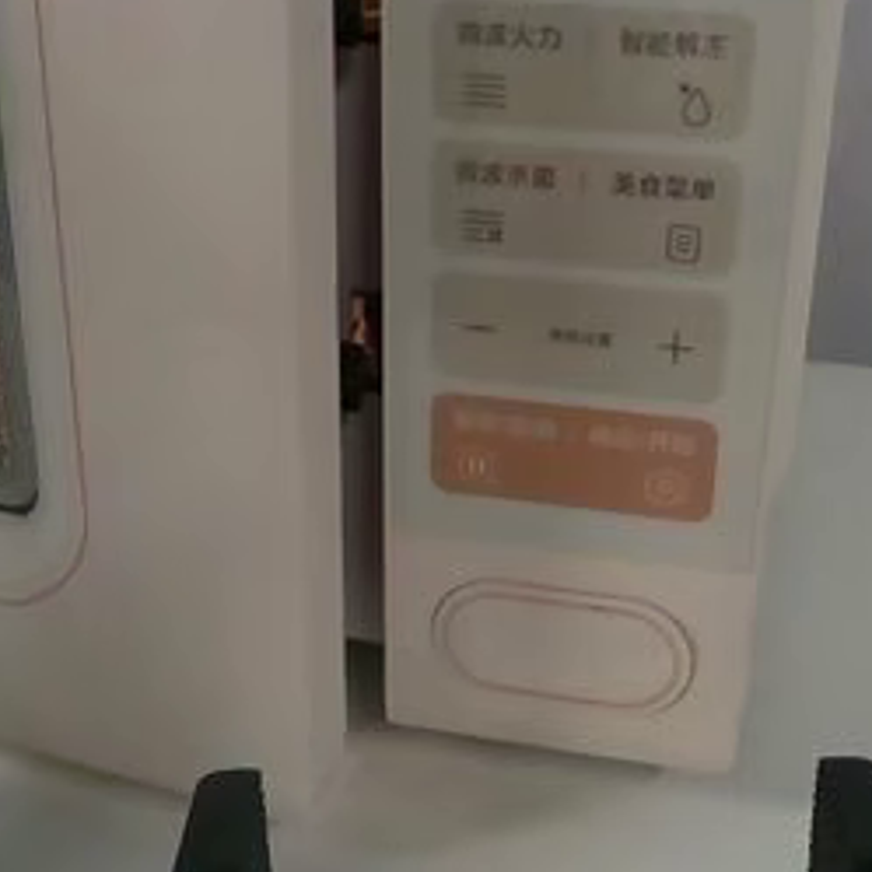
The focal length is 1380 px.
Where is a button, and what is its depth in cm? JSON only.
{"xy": [527, 639], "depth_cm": 30.1}
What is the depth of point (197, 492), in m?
0.265
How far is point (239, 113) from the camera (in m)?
0.228
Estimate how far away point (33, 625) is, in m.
0.297
